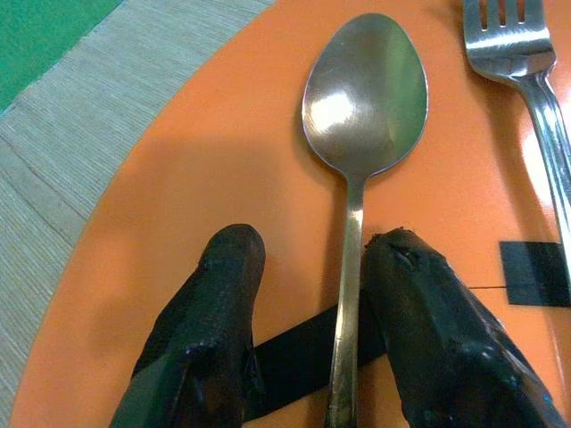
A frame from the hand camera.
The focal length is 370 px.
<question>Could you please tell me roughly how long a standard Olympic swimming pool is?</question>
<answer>50 metres</answer>
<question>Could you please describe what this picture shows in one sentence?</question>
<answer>Two black gripper fingers are on either side of a metal spoon's handle, with a metal fork nearby, on an orange surface with black strips on it.</answer>
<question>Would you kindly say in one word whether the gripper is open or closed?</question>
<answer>Open</answer>
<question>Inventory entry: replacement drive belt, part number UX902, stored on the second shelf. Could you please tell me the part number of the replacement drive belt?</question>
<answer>UX902</answer>
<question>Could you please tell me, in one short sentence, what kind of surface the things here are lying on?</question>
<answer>They are lying on a smooth orange surface with a curved edge.</answer>
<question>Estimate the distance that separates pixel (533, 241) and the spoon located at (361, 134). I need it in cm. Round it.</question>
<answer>6 centimeters</answer>
